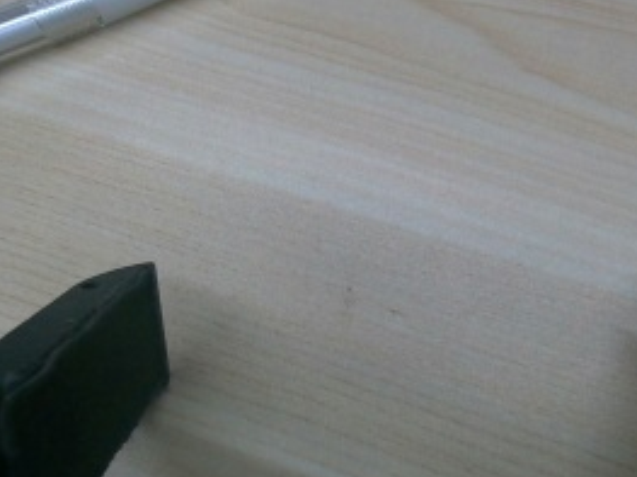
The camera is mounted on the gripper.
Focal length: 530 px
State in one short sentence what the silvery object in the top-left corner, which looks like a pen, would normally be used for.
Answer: A pen is normally used for writing or drawing.
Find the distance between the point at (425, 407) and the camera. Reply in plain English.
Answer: Depth: 9.2 centimetres.
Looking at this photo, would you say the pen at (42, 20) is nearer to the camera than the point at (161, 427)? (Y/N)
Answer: N.
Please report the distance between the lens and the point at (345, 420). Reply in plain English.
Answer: Its depth is about 9.3 centimetres.
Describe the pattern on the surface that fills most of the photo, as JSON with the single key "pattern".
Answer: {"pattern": "wood grain"}
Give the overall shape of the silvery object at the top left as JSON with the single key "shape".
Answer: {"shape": "long thin cylinder"}
